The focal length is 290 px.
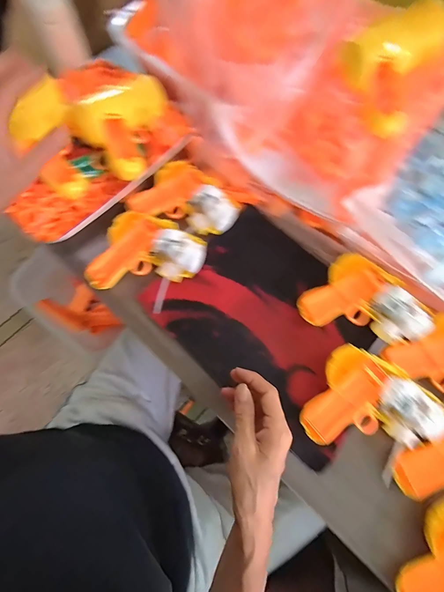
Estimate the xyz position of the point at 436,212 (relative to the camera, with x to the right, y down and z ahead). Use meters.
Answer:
(0.275, -0.108, 0.368)

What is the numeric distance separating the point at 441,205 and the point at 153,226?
38.0cm

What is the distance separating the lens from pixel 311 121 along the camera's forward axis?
0.370 m

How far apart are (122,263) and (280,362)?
25.8 cm

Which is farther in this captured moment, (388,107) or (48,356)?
(48,356)

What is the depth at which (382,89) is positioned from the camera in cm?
34.7

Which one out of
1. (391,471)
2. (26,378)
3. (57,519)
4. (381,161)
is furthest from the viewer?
(26,378)

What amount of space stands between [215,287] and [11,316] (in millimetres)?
1024

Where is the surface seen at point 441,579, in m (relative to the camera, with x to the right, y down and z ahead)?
(0.224, 0.290, 0.294)

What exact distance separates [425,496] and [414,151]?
409mm

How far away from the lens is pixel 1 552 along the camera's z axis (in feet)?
0.551

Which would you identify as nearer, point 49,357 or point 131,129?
point 131,129

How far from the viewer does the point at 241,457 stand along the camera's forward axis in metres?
0.268

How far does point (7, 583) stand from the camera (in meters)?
0.159

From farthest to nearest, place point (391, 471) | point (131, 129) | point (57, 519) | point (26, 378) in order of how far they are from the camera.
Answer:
point (26, 378), point (131, 129), point (391, 471), point (57, 519)

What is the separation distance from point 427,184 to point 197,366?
38.5cm

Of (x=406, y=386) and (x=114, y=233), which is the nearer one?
(x=406, y=386)

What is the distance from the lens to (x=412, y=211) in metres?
0.374

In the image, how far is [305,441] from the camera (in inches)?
13.65

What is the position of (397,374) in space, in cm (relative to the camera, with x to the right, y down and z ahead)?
(21.4, 9.6, 34.9)

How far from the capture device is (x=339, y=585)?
40.3cm

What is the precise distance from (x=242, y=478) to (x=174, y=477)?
0.202 m

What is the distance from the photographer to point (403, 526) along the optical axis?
322 millimetres
